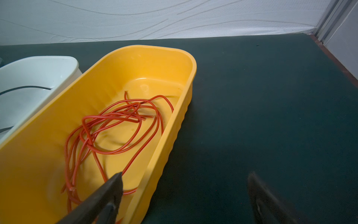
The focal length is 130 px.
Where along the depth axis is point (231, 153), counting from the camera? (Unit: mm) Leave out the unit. 163
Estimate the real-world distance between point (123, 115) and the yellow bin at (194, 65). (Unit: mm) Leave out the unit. 126
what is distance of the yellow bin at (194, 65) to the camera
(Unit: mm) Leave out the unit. 172
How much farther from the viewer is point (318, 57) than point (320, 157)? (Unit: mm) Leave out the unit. 107
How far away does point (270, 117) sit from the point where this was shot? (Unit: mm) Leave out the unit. 188
